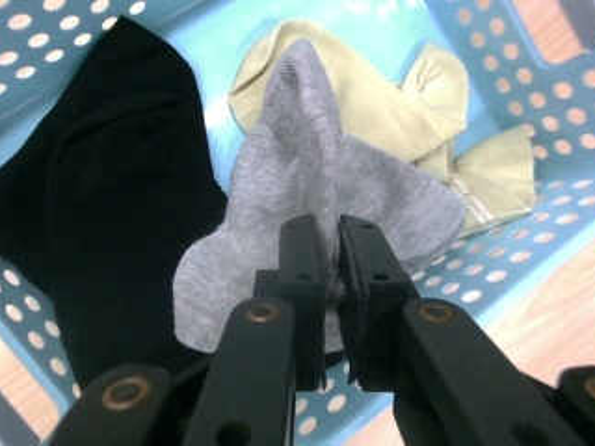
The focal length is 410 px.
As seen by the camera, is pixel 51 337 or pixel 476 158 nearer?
pixel 51 337

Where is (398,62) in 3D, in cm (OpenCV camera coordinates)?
(5.9, -9.5, 23.8)

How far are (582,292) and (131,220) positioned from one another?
290 mm

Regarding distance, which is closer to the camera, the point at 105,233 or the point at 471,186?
the point at 105,233

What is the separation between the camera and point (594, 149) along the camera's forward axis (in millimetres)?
209

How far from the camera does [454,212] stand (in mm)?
187

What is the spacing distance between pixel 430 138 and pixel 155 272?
0.533 ft

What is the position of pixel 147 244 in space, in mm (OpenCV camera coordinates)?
(-76, 11, 203)

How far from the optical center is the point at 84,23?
17.6 centimetres

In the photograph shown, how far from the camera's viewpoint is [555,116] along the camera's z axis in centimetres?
21.6

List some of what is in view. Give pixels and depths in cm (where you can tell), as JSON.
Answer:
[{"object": "yellow sock", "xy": [396, 112], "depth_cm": 22.5}, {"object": "grey sock", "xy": [331, 175]}, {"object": "black sock", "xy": [108, 186], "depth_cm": 19.4}]

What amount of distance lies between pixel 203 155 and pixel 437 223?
11.9 cm

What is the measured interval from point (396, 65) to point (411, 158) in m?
0.06

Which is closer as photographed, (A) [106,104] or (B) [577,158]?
(A) [106,104]

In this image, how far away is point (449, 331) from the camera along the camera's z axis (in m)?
0.07

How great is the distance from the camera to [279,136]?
0.14 m

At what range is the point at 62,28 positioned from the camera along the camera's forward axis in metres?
0.17

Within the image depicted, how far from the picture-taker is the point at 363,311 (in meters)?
0.08
